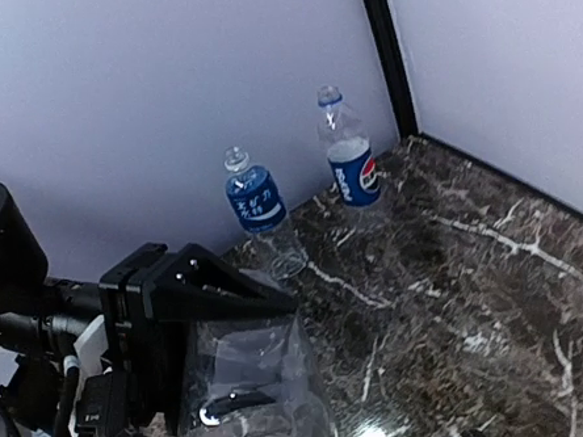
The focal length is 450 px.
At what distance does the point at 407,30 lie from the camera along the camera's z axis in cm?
70.5

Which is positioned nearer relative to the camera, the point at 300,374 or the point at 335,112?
the point at 300,374

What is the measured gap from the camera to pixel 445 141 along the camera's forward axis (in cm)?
79.9

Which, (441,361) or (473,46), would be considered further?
(473,46)

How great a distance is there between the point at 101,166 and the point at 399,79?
0.54 m

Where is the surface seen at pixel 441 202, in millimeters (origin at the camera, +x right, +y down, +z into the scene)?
(230, -25, 664)

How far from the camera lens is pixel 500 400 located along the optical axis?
40.5cm

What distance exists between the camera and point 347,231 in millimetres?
687

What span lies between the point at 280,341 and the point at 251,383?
0.04 meters

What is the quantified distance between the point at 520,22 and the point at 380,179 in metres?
0.36

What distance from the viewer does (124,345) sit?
0.23 meters

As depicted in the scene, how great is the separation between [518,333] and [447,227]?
205mm

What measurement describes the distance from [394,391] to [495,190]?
357mm

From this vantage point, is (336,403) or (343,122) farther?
(343,122)

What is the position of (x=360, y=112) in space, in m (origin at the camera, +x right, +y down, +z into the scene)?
(0.128, -0.198, 0.817)

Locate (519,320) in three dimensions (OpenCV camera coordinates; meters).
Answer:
(0.264, 0.118, 0.467)

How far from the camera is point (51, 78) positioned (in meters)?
0.55

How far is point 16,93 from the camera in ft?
1.75

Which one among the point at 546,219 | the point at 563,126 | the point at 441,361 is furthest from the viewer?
the point at 546,219

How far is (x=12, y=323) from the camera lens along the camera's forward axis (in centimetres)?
24.7

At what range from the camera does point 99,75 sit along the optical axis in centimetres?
58.2

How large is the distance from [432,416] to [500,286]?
0.620ft

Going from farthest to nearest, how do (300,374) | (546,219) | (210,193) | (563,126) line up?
(210,193), (546,219), (563,126), (300,374)
